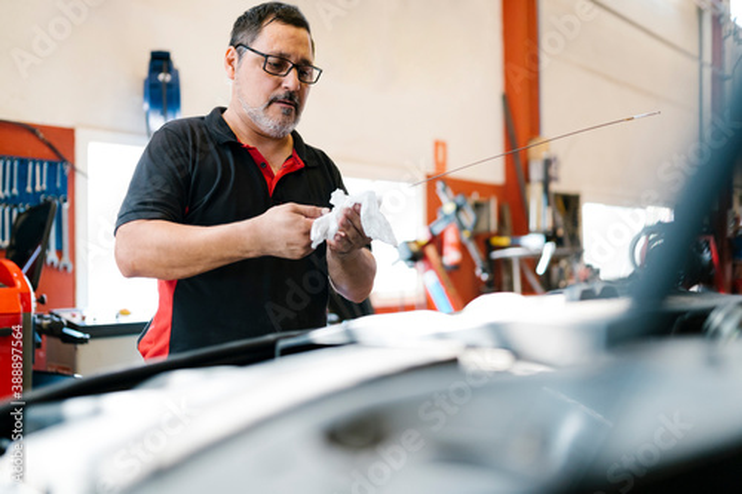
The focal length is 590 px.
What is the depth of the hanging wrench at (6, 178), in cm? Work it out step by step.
Opposite edges: (5, 157), (5, 198)
Real span across the view: about 19.1 cm
Span in the image = 198 - 157 = 41 px
Depth = focal length * real span / span in the image = 590 * 19.1 / 41 = 274.9 cm
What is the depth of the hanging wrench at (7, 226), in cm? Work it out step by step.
Opposite edges: (6, 205), (6, 246)
Real span across the view: about 19.3 cm
Span in the image = 246 - 205 = 41 px
Depth = focal length * real span / span in the image = 590 * 19.3 / 41 = 277.7 cm
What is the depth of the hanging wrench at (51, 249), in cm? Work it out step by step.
Opposite edges: (52, 200), (52, 266)
Real span across the view: about 32.6 cm
Span in the image = 266 - 200 = 66 px
Depth = focal length * real span / span in the image = 590 * 32.6 / 66 = 291.4 cm
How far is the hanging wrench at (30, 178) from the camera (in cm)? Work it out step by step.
Opposite edges: (31, 159), (31, 193)
Real span across the view: about 16.5 cm
Span in the image = 193 - 159 = 34 px
Depth = focal length * real span / span in the image = 590 * 16.5 / 34 = 286.3 cm
